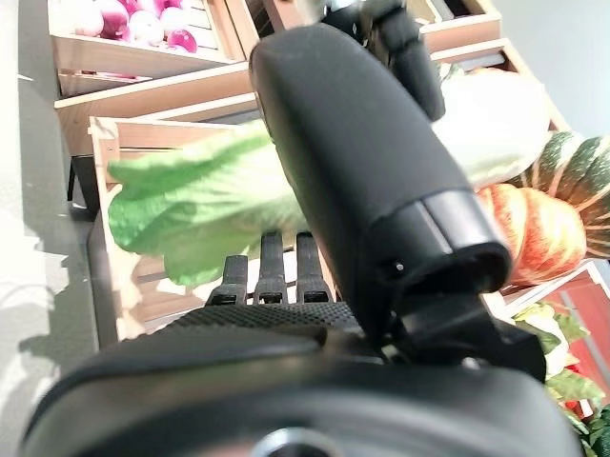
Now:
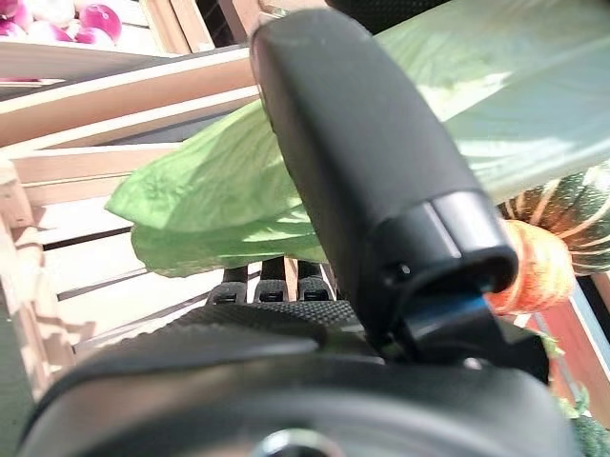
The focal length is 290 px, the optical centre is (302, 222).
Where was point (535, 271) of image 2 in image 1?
[542, 232]
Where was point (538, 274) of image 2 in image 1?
[546, 235]
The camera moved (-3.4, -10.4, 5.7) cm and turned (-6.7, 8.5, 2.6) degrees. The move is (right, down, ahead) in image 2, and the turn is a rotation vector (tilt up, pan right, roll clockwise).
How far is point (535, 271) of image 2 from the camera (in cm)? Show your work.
In image 1: (542, 232)
Lens distortion: small
With the camera's turn undone = (542, 232) rotated by (6.7, -8.5, -2.6) degrees = (477, 190)
Shift in y = 190 - 271 = -81 px
Pixels from centre = 190 - 222 = -32 px
Depth = (focal length * move down - pixels from centre * move ahead) / shift = (290 * (-10.4) - (-32) * 5.7) / (-81) = (-3016 - (-182.4)) / (-81) = -2833.6 / (-81) = 35.0 cm
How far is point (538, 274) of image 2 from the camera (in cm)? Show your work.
In image 1: (546, 235)
Lens distortion: small
With the camera's turn undone = (546, 235) rotated by (6.7, -8.5, -2.6) degrees = (481, 192)
Shift in y = 192 - 274 = -82 px
Pixels from centre = 192 - 222 = -30 px
Depth = (focal length * move down - pixels from centre * move ahead) / shift = (290 * (-10.4) - (-30) * 5.7) / (-82) = (-3016 - (-171)) / (-82) = -2845 / (-82) = 34.7 cm
